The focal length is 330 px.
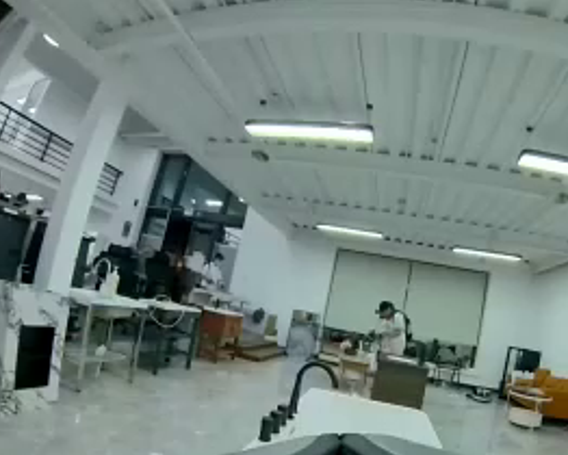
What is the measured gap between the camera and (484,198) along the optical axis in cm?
380.2

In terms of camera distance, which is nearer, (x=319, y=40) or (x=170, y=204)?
(x=319, y=40)

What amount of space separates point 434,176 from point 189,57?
8.648 ft

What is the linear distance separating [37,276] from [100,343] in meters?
1.12

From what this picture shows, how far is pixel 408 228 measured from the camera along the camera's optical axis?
504.7cm

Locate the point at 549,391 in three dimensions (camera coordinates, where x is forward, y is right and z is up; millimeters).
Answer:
(3460, 3873, -2329)

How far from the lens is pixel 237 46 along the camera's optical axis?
2.54m

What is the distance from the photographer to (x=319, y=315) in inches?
209.41

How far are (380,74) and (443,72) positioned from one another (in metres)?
0.48

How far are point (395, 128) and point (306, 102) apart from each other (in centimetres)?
88.2

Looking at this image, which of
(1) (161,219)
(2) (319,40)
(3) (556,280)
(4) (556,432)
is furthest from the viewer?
(1) (161,219)

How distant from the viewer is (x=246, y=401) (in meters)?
3.08

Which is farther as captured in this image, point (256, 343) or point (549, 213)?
point (256, 343)

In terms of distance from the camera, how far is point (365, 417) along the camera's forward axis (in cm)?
150.9

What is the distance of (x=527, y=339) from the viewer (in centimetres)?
438.4

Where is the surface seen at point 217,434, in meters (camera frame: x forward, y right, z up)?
(2.159, -0.541, -1.514)

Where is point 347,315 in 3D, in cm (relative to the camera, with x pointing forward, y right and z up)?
(535.0, 106.9, -148.9)

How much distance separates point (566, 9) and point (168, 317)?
4.43m

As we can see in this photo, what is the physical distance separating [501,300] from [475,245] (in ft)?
3.75

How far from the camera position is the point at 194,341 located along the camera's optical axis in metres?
3.99

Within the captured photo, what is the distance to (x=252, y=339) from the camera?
18.128 ft

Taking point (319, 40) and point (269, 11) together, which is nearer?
point (269, 11)

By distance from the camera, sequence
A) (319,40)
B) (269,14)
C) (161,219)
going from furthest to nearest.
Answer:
(161,219), (319,40), (269,14)
